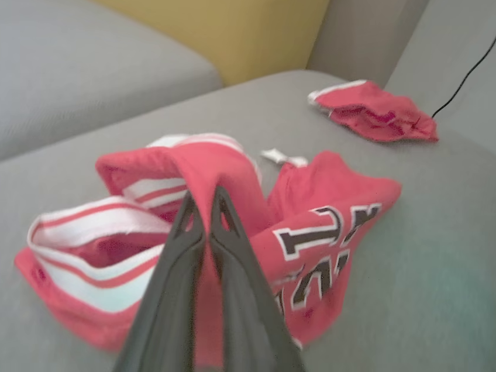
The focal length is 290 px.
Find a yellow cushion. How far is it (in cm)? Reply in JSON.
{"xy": [234, 1], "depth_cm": 65.1}
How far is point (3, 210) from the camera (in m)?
0.262
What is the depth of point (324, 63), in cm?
85.5
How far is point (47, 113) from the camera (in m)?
0.460
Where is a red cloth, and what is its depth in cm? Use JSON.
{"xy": [382, 115], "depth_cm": 39.4}
